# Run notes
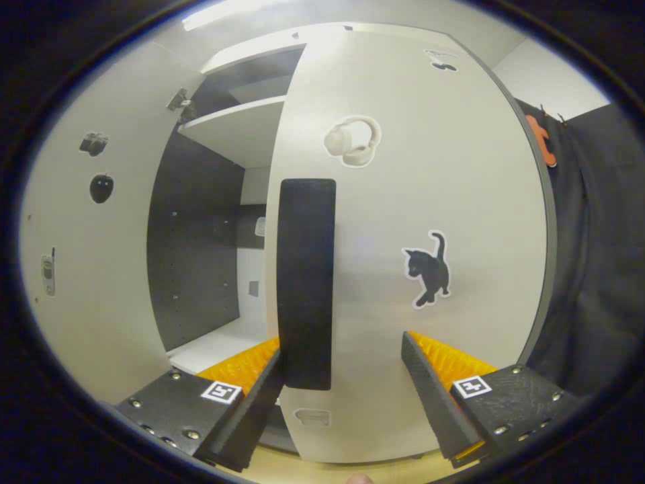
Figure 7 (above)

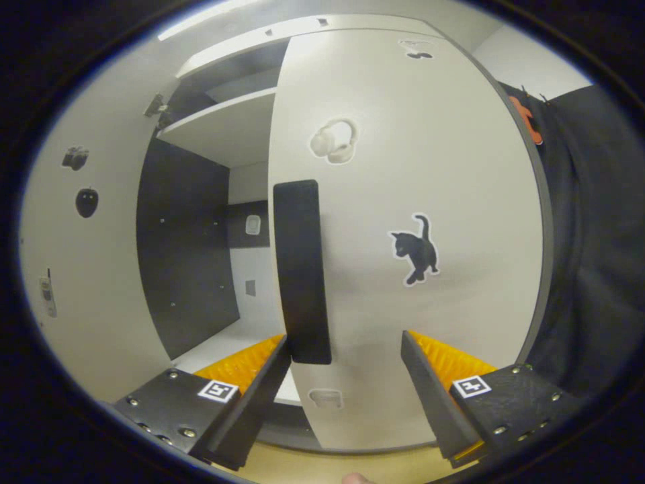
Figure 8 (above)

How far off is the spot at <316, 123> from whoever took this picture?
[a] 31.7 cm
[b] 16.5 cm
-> b
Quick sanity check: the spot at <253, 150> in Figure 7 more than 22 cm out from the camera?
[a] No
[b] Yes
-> b
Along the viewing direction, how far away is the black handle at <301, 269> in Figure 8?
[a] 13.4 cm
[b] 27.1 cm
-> a
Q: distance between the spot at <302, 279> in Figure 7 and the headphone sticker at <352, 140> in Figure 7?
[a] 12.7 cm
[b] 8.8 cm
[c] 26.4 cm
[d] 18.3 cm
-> a
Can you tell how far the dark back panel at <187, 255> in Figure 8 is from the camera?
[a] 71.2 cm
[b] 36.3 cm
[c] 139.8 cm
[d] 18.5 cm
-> b
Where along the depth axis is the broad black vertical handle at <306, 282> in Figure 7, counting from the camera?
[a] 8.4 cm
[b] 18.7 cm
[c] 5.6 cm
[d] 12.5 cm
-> d
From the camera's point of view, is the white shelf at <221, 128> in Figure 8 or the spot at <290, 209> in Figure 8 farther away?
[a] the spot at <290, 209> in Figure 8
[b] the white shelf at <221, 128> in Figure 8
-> b
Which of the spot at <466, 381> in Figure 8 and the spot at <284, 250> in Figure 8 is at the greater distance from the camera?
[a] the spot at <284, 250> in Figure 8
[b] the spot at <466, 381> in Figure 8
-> a
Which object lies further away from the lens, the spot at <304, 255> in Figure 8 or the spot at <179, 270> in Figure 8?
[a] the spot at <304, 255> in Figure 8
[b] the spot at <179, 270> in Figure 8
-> b
